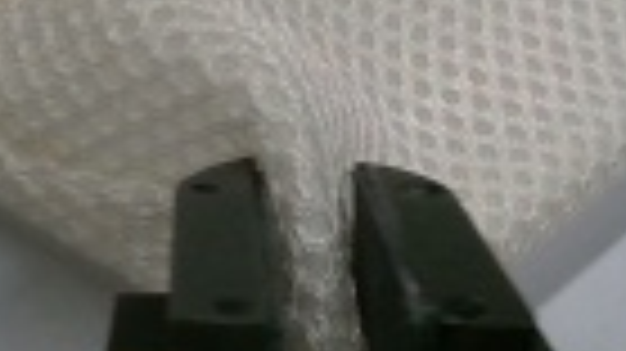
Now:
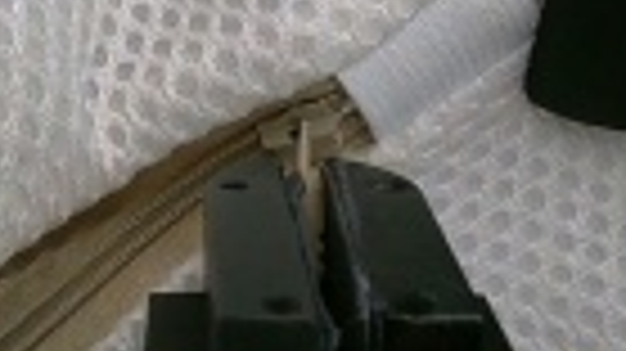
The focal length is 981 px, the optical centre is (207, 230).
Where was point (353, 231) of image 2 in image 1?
on the gripper
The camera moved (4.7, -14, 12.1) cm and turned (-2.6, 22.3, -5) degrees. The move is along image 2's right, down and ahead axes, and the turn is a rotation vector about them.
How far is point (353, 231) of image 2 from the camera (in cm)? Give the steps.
Match in image 1: it moves with the camera, so can't triangulate
Depth by eye ~ 9.4 cm
